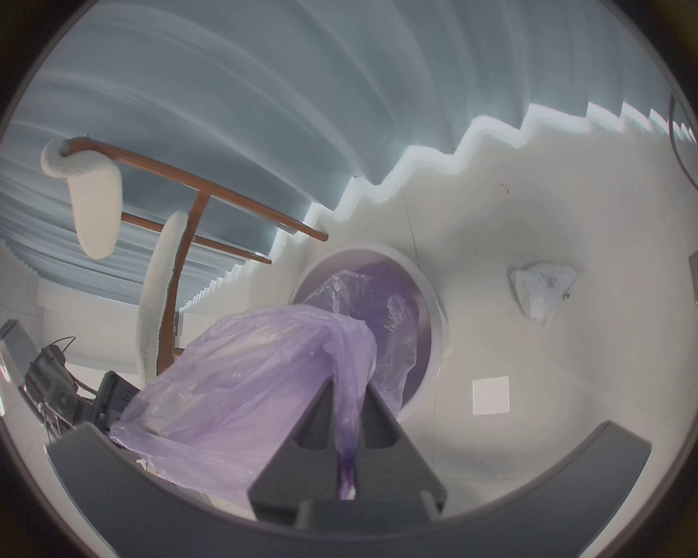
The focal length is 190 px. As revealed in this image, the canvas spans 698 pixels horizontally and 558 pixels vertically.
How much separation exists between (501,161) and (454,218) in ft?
0.68

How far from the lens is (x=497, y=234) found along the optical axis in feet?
1.07

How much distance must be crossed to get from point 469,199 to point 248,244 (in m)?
0.78

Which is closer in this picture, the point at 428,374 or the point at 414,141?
the point at 428,374

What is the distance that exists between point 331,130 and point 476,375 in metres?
0.57

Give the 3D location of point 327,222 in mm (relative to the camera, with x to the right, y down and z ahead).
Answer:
(-75, -207, 659)

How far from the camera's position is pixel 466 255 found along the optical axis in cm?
36.0

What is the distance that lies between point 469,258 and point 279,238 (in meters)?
0.75

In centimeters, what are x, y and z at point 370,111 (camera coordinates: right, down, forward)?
(5.3, -38.6, 34.2)

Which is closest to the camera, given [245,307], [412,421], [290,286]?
[412,421]

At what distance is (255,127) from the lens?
0.33 m

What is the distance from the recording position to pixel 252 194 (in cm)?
54.3

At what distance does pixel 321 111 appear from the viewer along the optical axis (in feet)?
0.95

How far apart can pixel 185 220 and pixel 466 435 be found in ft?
2.33

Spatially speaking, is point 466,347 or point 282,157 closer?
point 466,347

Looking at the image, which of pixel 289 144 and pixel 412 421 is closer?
pixel 412 421

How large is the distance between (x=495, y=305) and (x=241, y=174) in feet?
2.42

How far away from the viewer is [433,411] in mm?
317

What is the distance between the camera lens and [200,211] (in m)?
0.35

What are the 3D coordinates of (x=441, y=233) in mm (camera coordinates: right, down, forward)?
(217, -108, 403)

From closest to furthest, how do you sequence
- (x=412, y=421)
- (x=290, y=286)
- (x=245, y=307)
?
(x=412, y=421) < (x=290, y=286) < (x=245, y=307)

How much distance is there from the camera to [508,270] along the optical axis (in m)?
0.30

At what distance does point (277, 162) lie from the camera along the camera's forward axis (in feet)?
1.35
